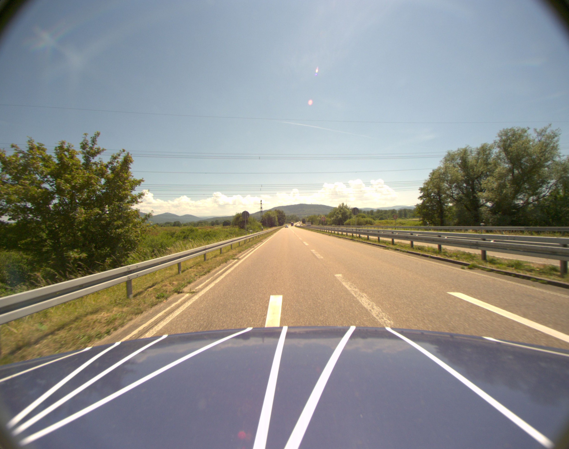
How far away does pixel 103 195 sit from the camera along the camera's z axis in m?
8.21

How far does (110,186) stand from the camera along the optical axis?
23.6ft

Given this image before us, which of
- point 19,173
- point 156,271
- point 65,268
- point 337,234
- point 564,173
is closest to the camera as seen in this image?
point 156,271

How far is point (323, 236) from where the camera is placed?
21.2 metres

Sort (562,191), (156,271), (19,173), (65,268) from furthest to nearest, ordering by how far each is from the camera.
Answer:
(562,191)
(19,173)
(65,268)
(156,271)

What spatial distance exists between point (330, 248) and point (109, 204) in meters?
10.4

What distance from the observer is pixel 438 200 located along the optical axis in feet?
125

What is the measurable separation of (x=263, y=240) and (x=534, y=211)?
3883 centimetres

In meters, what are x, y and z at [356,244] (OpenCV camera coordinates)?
(4.71, 1.19, 13.27)

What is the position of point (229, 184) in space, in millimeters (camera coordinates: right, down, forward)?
(-12443, -9249, 43994)

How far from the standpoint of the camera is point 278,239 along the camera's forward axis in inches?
871

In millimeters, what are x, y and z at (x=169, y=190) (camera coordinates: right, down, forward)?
(-27560, -8551, 47337)

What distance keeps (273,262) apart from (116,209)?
21.3 ft

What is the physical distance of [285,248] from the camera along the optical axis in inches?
488

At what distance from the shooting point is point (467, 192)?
32132 millimetres

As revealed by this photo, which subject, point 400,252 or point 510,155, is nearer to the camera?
point 400,252

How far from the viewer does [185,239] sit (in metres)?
36.2

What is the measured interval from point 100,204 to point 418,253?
1295cm

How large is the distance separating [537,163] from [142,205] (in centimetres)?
4225

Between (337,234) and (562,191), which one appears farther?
(562,191)

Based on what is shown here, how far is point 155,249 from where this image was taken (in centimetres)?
2316

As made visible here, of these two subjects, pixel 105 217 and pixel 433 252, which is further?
pixel 433 252

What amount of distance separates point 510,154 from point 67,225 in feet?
142
